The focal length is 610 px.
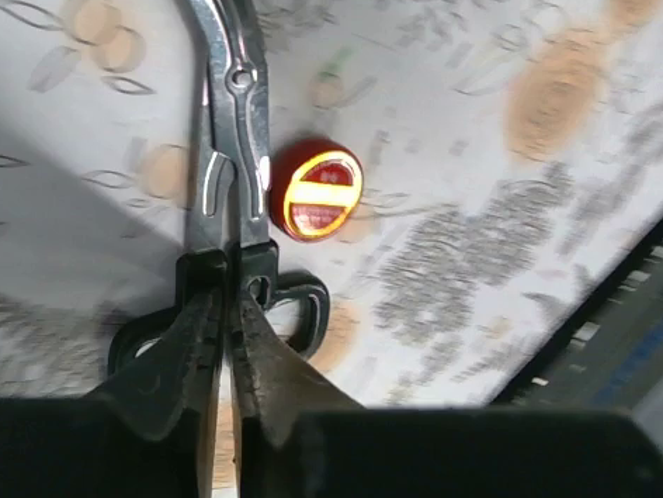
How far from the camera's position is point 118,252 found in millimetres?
133

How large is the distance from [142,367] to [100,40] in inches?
2.45

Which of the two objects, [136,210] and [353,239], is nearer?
[136,210]

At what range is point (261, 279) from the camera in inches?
6.09

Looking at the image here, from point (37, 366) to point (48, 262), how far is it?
2.9 cm

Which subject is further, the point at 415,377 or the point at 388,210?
the point at 415,377

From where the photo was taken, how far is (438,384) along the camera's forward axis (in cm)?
24.6

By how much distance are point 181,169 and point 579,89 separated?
0.14 metres

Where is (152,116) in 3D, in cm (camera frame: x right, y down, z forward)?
(-3.7, -2.8, 12.1)

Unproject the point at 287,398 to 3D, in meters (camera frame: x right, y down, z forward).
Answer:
(-0.006, 0.020, 0.081)

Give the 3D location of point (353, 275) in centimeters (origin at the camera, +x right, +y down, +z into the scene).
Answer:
(0.6, 0.8, 18.4)

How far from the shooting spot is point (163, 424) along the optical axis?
0.226 ft

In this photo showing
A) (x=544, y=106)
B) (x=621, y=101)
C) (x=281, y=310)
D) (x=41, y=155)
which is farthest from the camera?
(x=621, y=101)

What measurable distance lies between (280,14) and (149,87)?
0.108 feet

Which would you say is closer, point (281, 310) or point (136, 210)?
point (136, 210)

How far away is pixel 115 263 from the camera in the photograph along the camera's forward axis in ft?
0.44

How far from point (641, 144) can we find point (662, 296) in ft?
0.36

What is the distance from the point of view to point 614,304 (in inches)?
11.79

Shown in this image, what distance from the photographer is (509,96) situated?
18.5cm

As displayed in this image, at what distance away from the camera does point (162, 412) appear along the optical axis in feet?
0.24

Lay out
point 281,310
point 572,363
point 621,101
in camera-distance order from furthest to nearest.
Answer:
1. point 572,363
2. point 621,101
3. point 281,310

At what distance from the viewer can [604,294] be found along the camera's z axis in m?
0.29

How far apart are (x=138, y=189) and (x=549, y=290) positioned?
0.606 feet
